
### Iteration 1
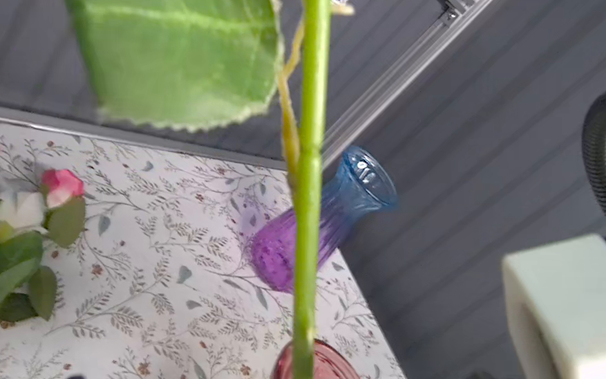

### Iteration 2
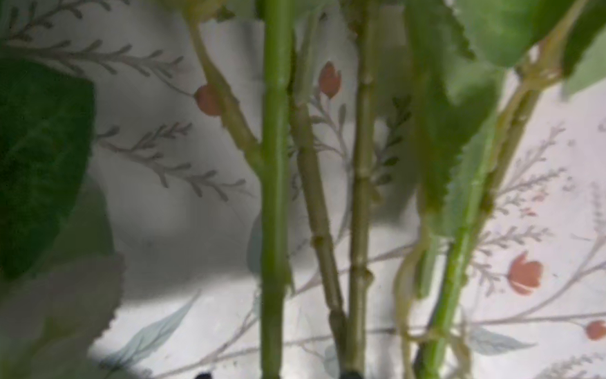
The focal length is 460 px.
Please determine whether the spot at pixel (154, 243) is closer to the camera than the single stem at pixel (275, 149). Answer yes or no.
no
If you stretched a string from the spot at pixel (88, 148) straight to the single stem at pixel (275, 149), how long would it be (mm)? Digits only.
33
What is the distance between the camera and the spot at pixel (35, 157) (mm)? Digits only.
63
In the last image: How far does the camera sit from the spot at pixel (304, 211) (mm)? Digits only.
118
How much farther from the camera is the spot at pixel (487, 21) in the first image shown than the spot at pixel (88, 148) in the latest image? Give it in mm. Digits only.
777
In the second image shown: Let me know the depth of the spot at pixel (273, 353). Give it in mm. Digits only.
100
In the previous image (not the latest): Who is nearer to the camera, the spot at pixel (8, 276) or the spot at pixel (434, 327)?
spot at pixel (8, 276)
